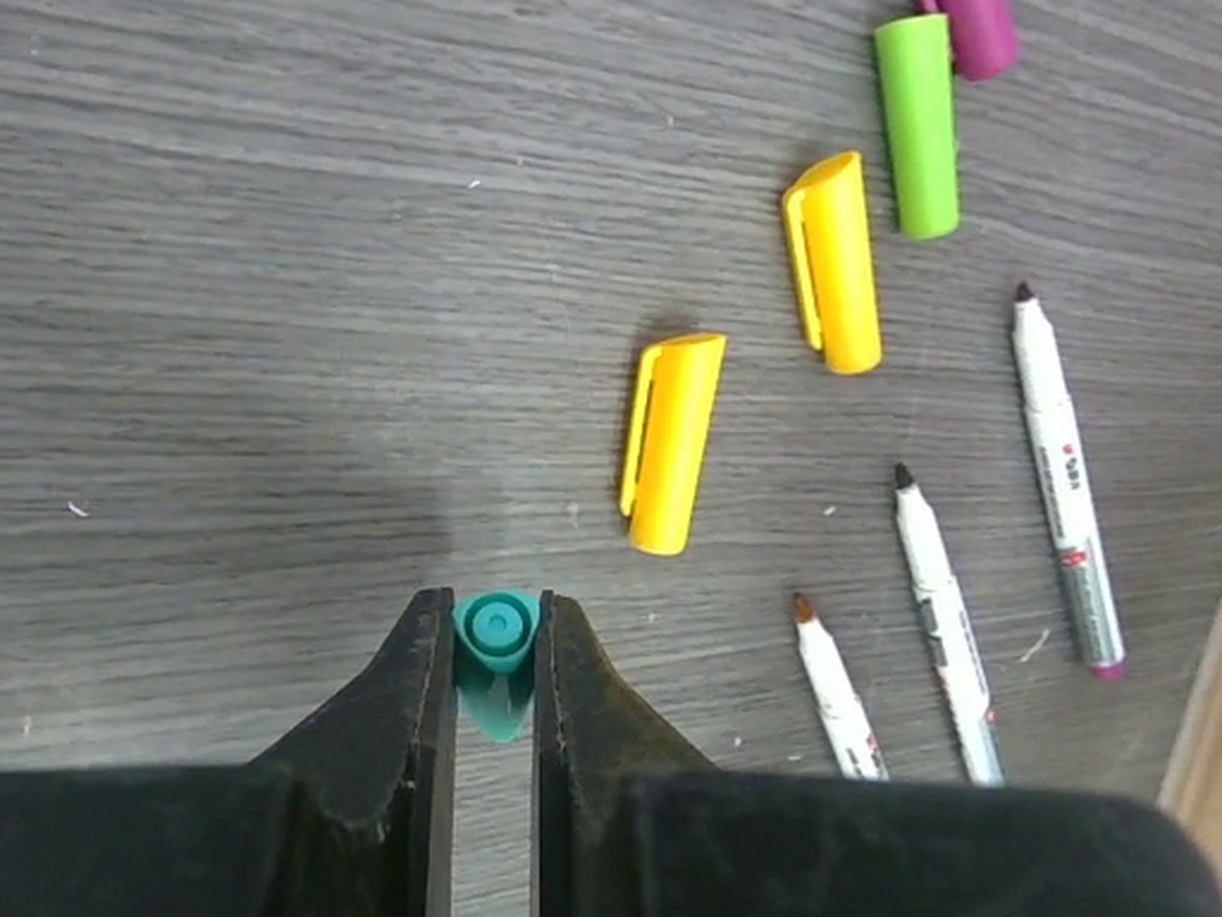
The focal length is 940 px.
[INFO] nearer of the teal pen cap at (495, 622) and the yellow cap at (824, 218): The teal pen cap
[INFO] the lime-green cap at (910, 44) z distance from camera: 17 centimeters
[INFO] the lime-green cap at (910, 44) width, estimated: 1 centimeter
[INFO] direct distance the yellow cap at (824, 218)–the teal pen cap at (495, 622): 10 centimeters
